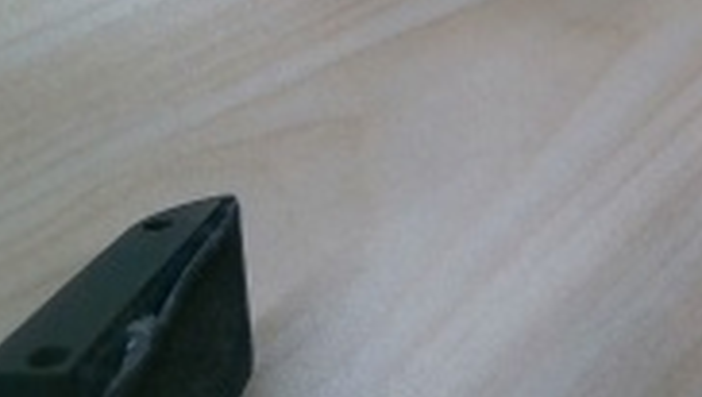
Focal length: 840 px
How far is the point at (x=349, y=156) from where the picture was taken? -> Somewhere near 13.5 centimeters.
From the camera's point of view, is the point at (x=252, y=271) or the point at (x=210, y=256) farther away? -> Probably the point at (x=252, y=271).
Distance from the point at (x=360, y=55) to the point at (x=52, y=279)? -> About 5.9 centimeters apart.
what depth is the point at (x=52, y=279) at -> Roughly 12.5 centimeters.
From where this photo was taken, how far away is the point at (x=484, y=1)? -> It's about 15.1 centimeters away.
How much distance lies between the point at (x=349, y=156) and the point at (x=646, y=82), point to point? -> Roughly 5.4 centimeters in a straight line.
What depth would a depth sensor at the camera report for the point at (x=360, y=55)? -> Somewhere near 14.5 centimeters.
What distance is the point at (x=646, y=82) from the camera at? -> I'd estimate 14.2 centimeters.
